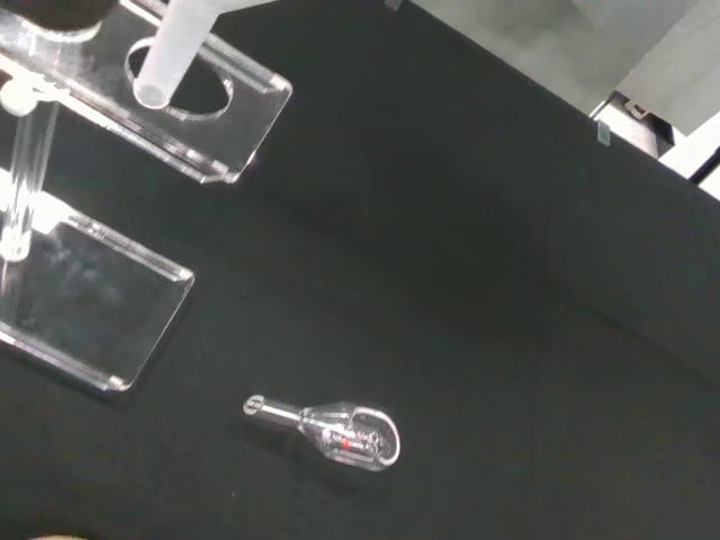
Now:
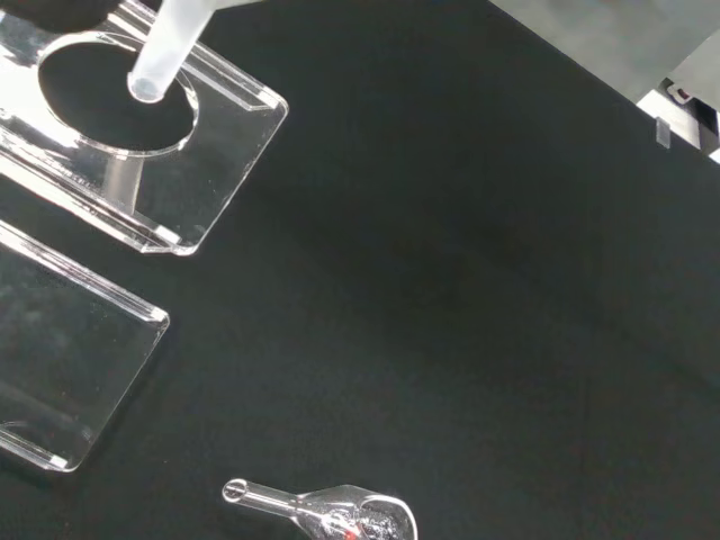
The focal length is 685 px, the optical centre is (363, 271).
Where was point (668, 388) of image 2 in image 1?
[610, 341]
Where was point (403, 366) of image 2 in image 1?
[383, 318]
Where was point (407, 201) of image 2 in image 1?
[382, 189]
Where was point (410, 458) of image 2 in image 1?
[392, 388]
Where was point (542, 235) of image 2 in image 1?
[498, 217]
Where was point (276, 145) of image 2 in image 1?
[270, 144]
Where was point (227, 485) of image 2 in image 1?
[247, 401]
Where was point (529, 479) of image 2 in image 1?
[491, 407]
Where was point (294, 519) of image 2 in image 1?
[300, 428]
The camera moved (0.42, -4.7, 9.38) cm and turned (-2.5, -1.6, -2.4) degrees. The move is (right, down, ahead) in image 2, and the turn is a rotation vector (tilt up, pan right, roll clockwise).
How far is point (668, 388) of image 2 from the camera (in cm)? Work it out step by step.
Match in image 1: (610, 341)
Lens distortion: small
Without the rotation = (610, 341) rotated by (2.5, 1.6, 2.4) degrees = (628, 322)
Shift in y = 322 − 388 = -66 px
Pixels from centre = 322 − 271 = 51 px
Depth = (focal length × move down − pixels from centre × move ahead) / shift = (685 × (-4.7) − 51 × 9.38) / (-66) = (-3219.5 − 478.38) / (-66) = -3697.88 / (-66) = 56.0 cm
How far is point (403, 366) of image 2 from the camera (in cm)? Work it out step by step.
Match in image 1: (383, 318)
Lens distortion: small
Without the rotation = (383, 318) rotated by (2.5, 1.6, 2.4) degrees = (401, 289)
Shift in y = 289 − 366 = -77 px
Pixels from centre = 289 − 271 = 18 px
Depth = (focal length × move down − pixels from centre × move ahead) / shift = (685 × (-4.7) − 18 × 9.38) / (-77) = (-3219.5 − 168.84) / (-77) = -3388.34 / (-77) = 44.0 cm
